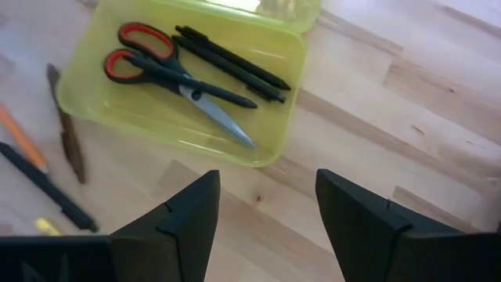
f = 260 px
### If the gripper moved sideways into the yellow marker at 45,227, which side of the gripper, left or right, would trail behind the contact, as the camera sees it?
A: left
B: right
B

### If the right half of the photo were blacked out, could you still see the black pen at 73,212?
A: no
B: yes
B

